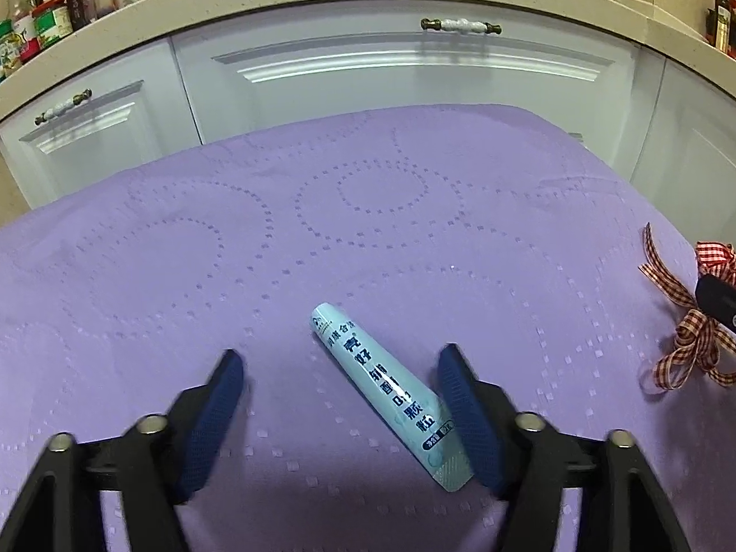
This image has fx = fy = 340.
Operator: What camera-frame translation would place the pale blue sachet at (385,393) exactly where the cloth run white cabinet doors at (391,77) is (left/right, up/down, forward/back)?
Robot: Right by 0.06 metres, up by 0.31 metres, forward by 0.31 metres
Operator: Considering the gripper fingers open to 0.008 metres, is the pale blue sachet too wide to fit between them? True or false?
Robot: True
